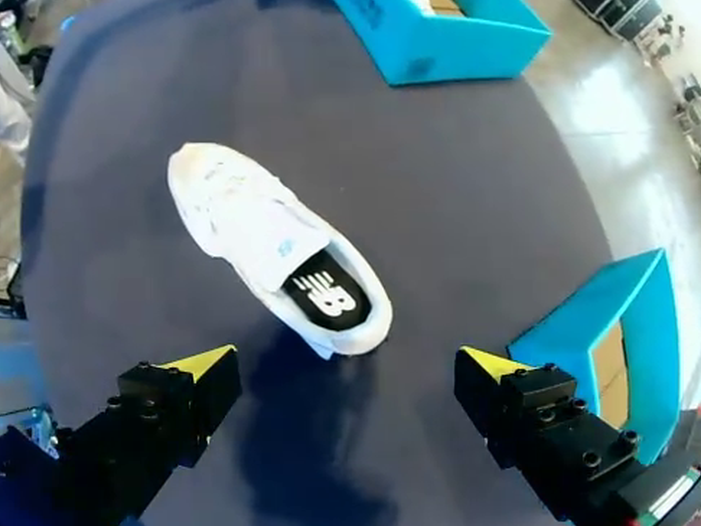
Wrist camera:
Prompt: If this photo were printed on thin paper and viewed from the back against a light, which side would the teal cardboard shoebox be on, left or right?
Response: left

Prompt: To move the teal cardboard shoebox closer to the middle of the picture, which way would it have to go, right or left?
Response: left

